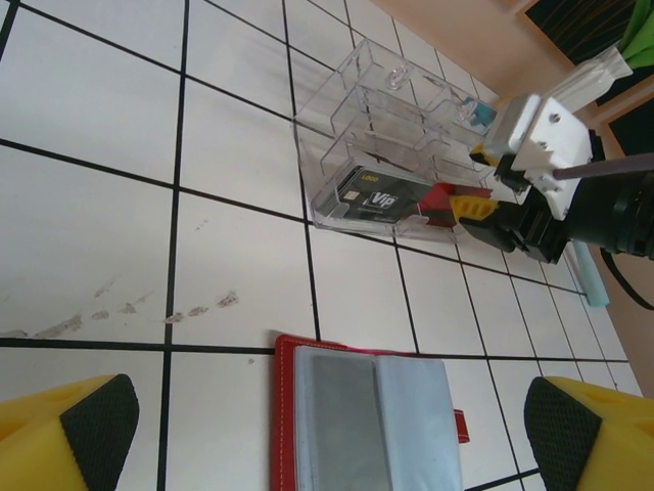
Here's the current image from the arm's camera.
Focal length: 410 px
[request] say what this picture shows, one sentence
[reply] A wrist-camera view of a white tiled surface with an open red wallet-like holder, a clear plastic organizer holding cards, and another robotic gripper reaching in from the right.
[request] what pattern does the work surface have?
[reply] It has a grid of white tiles separated by black lines.
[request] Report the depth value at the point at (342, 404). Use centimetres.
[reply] 25.0
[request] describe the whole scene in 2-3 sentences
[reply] A red holder with clear pockets lies open on a white tiled surface, between two yellow and black gripper fingers at the bottom corners. Behind it is a clear compartment organizer with a dark card marked VIP in it, and a second gripper comes in from the right next to something red. There are some brownish-grey smudges on the tiles at left and a peach-coloured wall at upper right.
